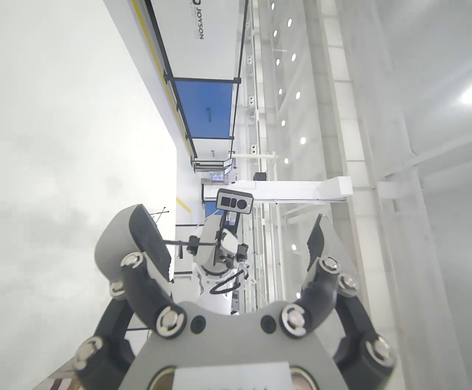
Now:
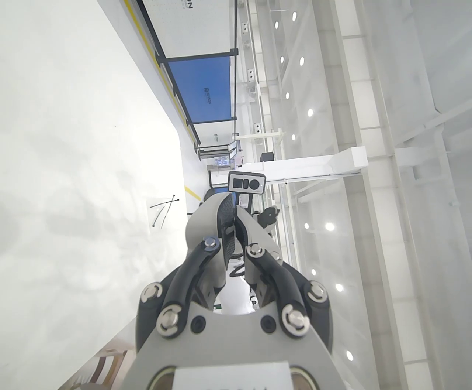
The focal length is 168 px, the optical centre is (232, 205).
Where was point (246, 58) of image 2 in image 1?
[248, 85]
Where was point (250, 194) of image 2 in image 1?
[238, 213]
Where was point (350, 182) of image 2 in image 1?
[336, 208]
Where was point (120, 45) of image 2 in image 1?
[132, 67]
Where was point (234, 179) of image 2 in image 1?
[223, 197]
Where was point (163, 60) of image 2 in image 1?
[171, 78]
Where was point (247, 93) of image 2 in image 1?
[246, 116]
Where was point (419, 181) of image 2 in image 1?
[398, 214]
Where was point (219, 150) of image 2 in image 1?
[215, 165]
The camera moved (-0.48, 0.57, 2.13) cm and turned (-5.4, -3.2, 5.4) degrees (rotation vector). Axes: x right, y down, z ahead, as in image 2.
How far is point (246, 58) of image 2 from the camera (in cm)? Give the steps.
Same point in image 1: (248, 85)
Lens distortion: small
Corrected for the turn = (248, 85) rotated by (5.4, 3.2, -5.4) degrees = (246, 57)
Parallax in y = 57 - 58 = -1 px, too small to triangulate
Depth ≈ 418.7 cm
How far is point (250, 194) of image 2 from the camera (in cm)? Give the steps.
Same point in image 1: (238, 213)
Lens distortion: small
Corrected for the turn = (238, 213) rotated by (5.4, 3.2, -5.4) degrees = (247, 196)
Parallax in x = 247 - 250 = -3 px, too small to triangulate
Depth ≈ 28.6 cm
